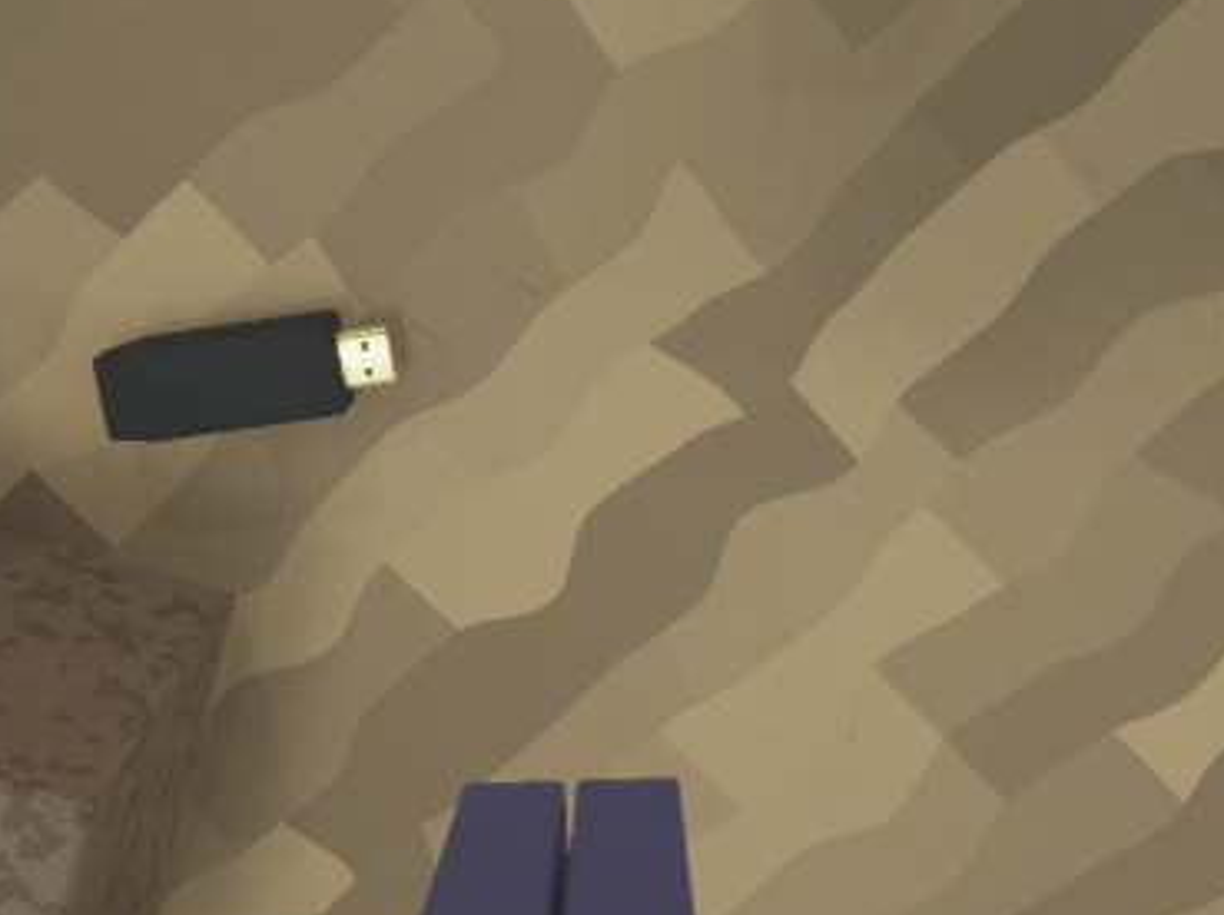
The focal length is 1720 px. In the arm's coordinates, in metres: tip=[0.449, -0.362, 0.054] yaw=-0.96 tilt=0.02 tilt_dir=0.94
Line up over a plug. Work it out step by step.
Plug: pixel (240, 376)
Spot straight below the gripper: (623, 465)
Error right in the image ≈ -0.050 m
Error up in the image ≈ 0.017 m
Image right, in the arm's axes = (cos(yaw), sin(yaw)) = (cos(-0.96), sin(-0.96)) = (0.574, -0.819)
Image up, in the arm's axes = (-sin(yaw), cos(yaw)) = (0.819, 0.574)
Move = error right * image right + error up * image up = -0.050 * (0.574, -0.819) + 0.017 * (0.819, 0.574) = (-0.015, 0.051) m
New position = tip + move = (0.449, -0.362) + (-0.015, 0.051) = (0.434, -0.311) m
Length of the move = sqrt((-0.015)^2 + 0.051^2) = 0.053 m
Lined up already (within 0.02 m)? 0.053 >= 0.02, so no
